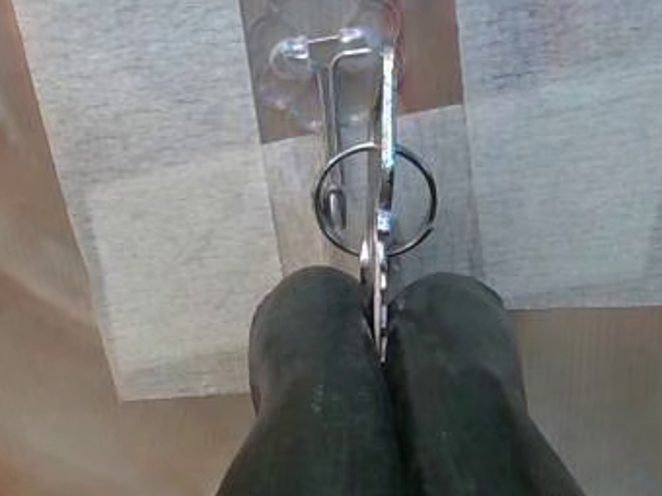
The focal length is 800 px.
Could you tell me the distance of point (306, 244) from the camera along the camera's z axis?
0.131 m

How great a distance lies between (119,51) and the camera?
12.1 cm

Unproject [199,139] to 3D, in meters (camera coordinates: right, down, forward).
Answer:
(-0.021, -0.017, 0.125)

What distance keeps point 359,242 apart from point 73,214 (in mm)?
48

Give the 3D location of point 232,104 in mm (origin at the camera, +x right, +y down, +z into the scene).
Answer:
(-15, -22, 123)

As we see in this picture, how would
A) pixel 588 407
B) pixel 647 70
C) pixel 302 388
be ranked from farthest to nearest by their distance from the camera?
pixel 588 407
pixel 647 70
pixel 302 388

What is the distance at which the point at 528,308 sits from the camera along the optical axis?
5.25 inches

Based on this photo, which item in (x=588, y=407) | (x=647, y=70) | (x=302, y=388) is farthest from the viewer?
(x=588, y=407)

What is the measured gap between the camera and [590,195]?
0.126 m

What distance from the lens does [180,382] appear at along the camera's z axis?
0.142 m

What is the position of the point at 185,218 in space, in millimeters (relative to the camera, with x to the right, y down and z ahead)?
(-24, -5, 130)

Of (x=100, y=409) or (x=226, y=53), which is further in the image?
(x=100, y=409)

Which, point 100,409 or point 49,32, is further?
point 100,409

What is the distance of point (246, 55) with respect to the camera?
121 mm

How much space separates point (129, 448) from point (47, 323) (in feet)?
0.095

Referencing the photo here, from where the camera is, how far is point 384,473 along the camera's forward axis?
66 millimetres

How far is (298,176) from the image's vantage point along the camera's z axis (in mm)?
127

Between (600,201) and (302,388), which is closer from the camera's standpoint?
(302,388)

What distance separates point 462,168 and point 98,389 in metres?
0.076

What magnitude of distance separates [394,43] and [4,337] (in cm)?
8.5

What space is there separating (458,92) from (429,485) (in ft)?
0.237

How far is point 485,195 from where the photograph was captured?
0.415ft

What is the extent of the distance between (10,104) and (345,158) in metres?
0.054
